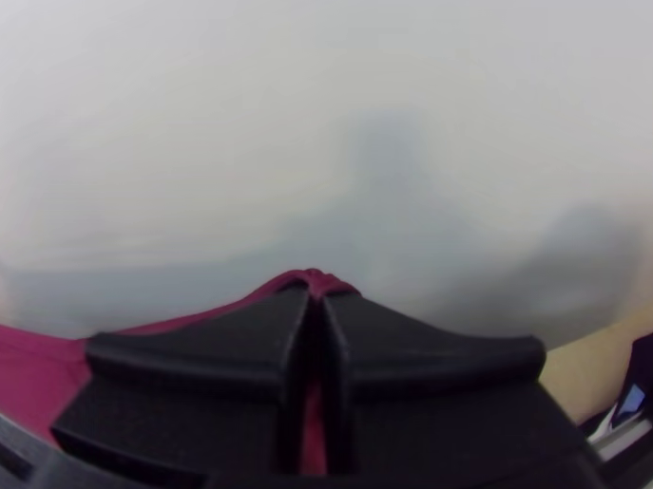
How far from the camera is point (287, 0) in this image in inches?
6.81

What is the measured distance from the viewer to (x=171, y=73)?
0.206m

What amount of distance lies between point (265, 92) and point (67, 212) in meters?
0.289

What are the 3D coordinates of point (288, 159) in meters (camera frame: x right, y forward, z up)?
(-0.031, 0.255, 0.068)

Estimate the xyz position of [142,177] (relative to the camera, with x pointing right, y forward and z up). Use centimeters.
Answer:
(-17.4, 26.8, 6.0)

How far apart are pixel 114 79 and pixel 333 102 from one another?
0.187 meters

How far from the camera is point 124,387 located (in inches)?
1.50

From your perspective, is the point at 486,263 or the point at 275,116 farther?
the point at 486,263

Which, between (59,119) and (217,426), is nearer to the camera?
(217,426)

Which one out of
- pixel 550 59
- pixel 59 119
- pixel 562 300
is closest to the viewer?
pixel 550 59

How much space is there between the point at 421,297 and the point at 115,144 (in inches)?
14.01

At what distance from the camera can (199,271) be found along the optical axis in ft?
1.128

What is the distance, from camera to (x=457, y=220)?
28.9 centimetres

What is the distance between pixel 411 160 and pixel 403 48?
0.091 metres

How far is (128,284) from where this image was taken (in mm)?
371

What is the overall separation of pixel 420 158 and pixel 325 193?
0.085 meters

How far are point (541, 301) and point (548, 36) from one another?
13.05 inches

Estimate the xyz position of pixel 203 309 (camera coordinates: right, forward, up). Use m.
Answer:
(-0.153, 0.387, -0.085)

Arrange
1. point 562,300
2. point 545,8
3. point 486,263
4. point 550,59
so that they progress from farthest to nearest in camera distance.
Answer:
1. point 562,300
2. point 486,263
3. point 550,59
4. point 545,8

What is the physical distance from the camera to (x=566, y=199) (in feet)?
0.882

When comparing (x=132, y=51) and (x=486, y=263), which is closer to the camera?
(x=132, y=51)

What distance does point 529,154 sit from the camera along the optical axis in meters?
0.241

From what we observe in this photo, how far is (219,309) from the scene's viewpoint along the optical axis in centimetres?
38.5
